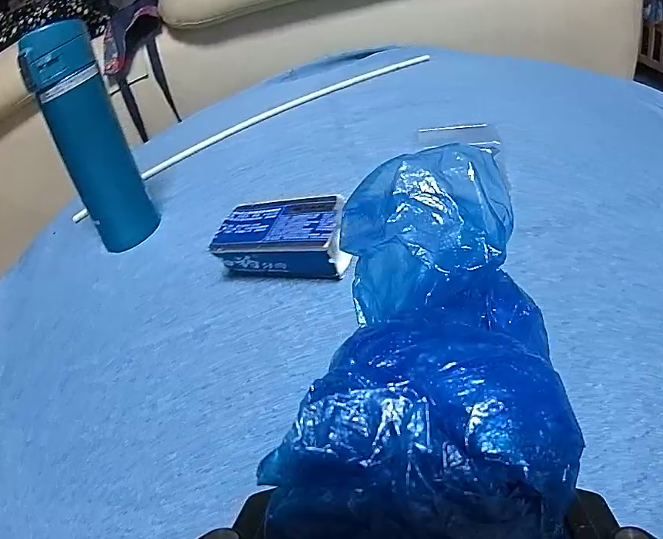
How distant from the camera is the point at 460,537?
7.0 centimetres

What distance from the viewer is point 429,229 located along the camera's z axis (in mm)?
129

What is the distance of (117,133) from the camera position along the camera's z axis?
0.390 meters

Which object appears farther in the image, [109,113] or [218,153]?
[218,153]

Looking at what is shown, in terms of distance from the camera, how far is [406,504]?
0.073 meters

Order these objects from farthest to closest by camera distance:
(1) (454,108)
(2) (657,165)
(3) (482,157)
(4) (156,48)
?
1. (4) (156,48)
2. (1) (454,108)
3. (2) (657,165)
4. (3) (482,157)

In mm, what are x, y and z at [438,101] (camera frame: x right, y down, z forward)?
(122, -207, 540)

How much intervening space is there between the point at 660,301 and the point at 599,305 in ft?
0.142

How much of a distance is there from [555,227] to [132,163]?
37.0 cm

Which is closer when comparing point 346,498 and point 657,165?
point 346,498

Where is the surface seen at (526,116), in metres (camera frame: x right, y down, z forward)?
(0.206, -0.174, 0.472)

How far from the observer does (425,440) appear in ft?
0.249

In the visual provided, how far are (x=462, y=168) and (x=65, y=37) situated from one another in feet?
1.159

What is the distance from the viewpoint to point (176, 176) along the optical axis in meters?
0.527

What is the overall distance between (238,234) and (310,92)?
399 mm

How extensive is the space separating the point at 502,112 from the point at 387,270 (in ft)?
1.450

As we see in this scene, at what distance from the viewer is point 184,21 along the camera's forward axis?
0.670 meters

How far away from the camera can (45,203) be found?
2.656ft

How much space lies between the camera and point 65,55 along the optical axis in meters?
0.317

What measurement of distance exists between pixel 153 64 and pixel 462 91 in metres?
0.512

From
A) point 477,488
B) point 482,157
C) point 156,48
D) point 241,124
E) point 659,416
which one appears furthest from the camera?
point 156,48

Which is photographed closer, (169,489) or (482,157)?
(482,157)

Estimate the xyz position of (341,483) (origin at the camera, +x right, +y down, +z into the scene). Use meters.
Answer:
(0.001, 0.038, 0.078)
